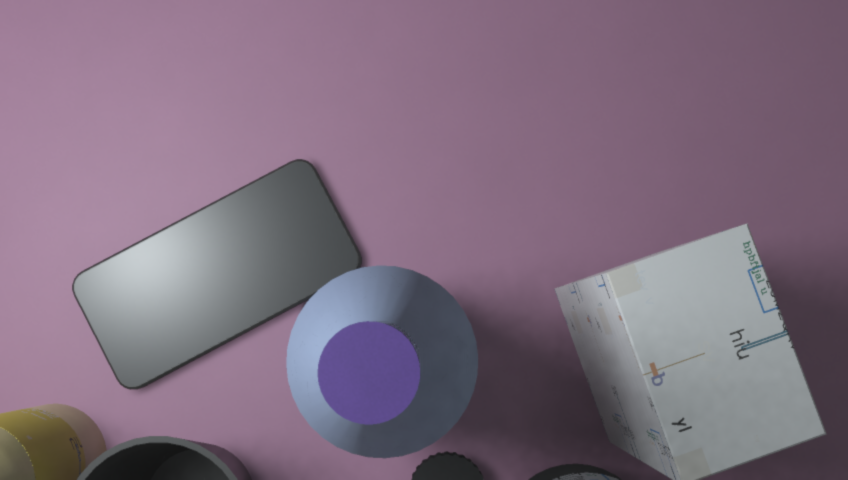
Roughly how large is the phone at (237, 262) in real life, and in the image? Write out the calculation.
Actual span ~ 15.1 cm
Edges: (96, 337), (337, 210)
Apparent span = sqrt((337 - 96)**2 + (337 - 210)**2) = 272 px
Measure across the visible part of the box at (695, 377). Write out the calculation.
Actual span ~ 9.1 cm
Edges: (651, 254), (728, 468)
Apparent span = sqrt((728 - 651)**2 + (468 - 254)**2) = 227 px
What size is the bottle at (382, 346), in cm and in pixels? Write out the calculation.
Actual span ~ 7.4 cm
Edges: (382, 266), (382, 457)
Apparent span = 457 - 266 = 191 px
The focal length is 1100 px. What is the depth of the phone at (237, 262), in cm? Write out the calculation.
Depth = focal length * actual span / apparent span = 1100 * 15.1 / 272 = 61.1 cm
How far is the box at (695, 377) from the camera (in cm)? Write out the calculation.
Depth = focal length * actual span / apparent span = 1100 * 9.1 / 227 = 44.1 cm
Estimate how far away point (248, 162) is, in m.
0.63
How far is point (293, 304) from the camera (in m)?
0.62
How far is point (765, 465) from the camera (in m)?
0.62
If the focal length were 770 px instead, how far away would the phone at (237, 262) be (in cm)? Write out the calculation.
Depth = focal length * actual span / apparent span = 770 * 15.1 / 272 = 42.7 cm
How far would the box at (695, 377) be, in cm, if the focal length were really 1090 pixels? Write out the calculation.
Depth = focal length * actual span / apparent span = 1090 * 9.1 / 227 = 43.7 cm
